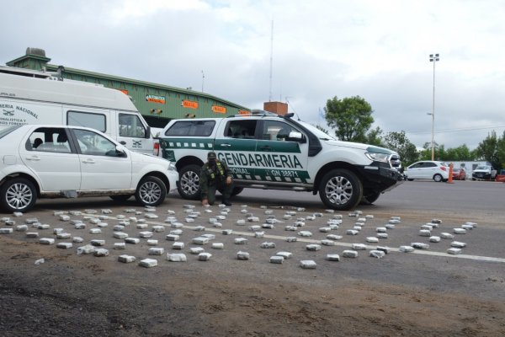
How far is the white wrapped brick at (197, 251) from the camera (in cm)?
554.7
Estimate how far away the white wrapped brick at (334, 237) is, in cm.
661.3
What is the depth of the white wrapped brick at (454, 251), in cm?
582.4
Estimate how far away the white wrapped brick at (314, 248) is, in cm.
586.5
